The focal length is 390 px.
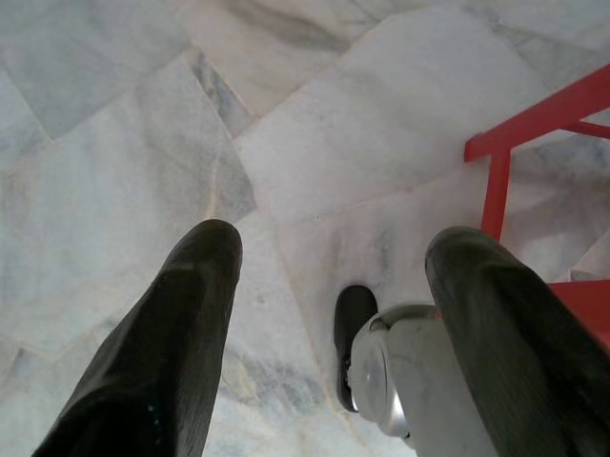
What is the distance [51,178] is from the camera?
699mm

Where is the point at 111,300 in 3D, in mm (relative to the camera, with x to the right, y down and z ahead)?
(-338, 119, 665)

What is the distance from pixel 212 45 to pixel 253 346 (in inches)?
21.68

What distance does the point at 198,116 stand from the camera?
693 mm

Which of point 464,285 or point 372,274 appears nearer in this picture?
point 464,285

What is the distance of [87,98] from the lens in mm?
713

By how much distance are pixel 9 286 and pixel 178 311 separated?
80.1cm

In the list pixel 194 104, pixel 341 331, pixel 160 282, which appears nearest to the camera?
pixel 160 282

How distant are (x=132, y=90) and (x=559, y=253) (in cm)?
80.6

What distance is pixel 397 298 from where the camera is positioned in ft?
2.086

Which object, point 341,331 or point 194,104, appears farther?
point 194,104

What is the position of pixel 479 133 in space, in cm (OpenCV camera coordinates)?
(28.8, -16.3, 62.7)

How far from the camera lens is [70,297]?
26.37 inches

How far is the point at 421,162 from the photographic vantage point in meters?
0.664

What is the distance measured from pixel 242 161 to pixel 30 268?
423 millimetres

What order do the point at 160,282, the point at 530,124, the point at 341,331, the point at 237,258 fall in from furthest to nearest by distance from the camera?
the point at 341,331, the point at 530,124, the point at 237,258, the point at 160,282

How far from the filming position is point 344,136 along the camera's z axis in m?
0.675

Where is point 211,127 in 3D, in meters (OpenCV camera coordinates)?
(-0.170, -0.190, 0.689)

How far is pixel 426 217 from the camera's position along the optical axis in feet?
2.135

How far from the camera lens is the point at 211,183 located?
2.220ft

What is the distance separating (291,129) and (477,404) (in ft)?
2.115

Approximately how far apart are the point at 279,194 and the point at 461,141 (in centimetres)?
33.2

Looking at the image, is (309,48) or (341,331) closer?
(341,331)
